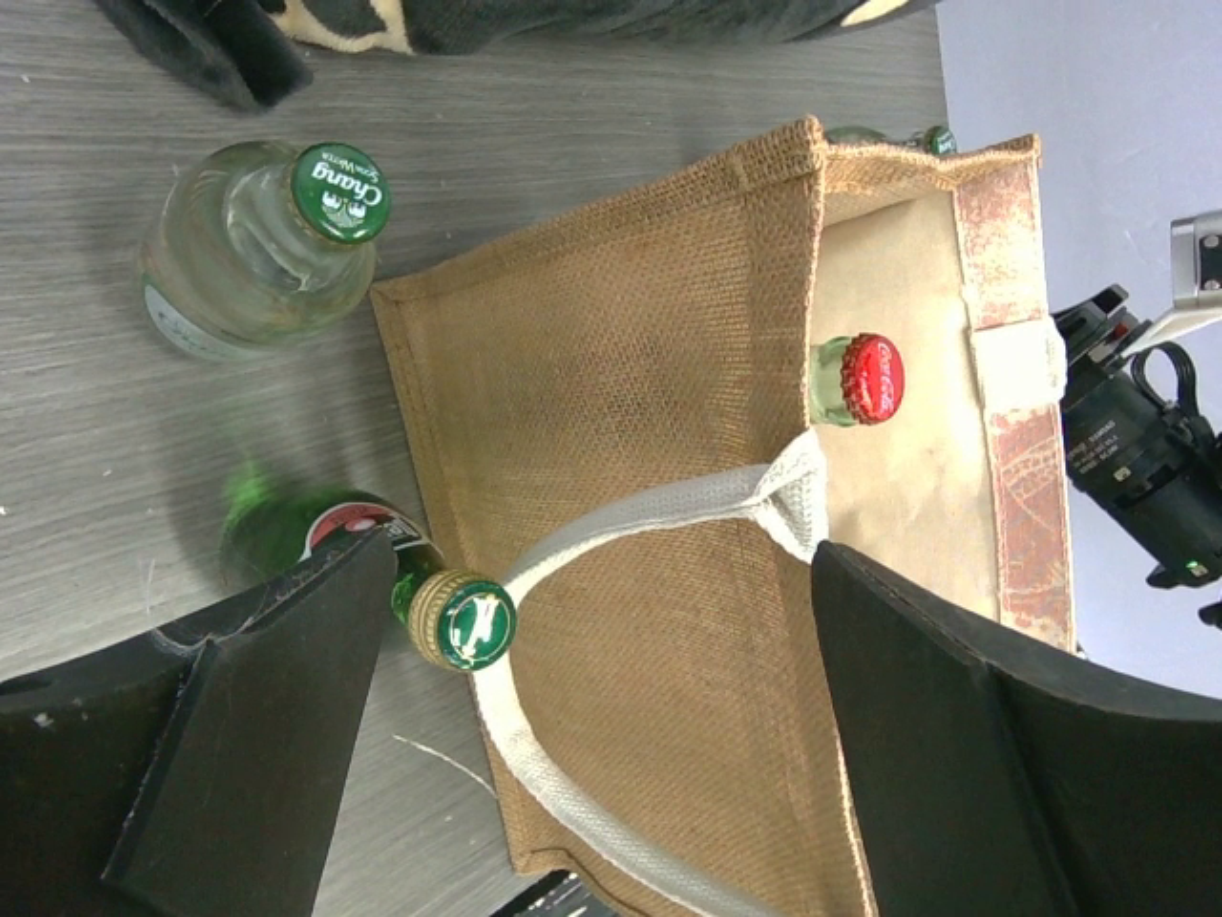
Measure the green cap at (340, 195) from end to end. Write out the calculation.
Real size ~ 2.6 cm
Edges: (340, 144), (340, 241)
Apparent size = 241 - 144 = 97 px
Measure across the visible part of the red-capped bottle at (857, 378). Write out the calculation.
Real size ~ 2.7 cm
Edges: (857, 337), (857, 425)
Apparent size = 425 - 337 = 88 px
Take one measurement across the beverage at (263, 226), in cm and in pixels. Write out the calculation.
Real size ~ 6.8 cm
Edges: (263, 142), (263, 352)
Apparent size = 352 - 142 = 210 px
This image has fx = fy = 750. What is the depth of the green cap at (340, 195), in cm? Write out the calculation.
Depth = focal length * real size / apparent size = 750 * 2.6 / 97 = 20.1 cm
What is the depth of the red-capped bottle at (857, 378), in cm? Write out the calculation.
Depth = focal length * real size / apparent size = 750 * 2.7 / 88 = 23.0 cm
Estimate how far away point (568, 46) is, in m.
0.45
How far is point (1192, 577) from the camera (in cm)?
37.8
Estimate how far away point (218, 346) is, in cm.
26.6
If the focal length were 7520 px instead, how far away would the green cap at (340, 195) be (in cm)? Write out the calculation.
Depth = focal length * real size / apparent size = 7520 * 2.6 / 97 = 201.6 cm
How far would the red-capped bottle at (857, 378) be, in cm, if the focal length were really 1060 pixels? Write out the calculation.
Depth = focal length * real size / apparent size = 1060 * 2.7 / 88 = 32.5 cm
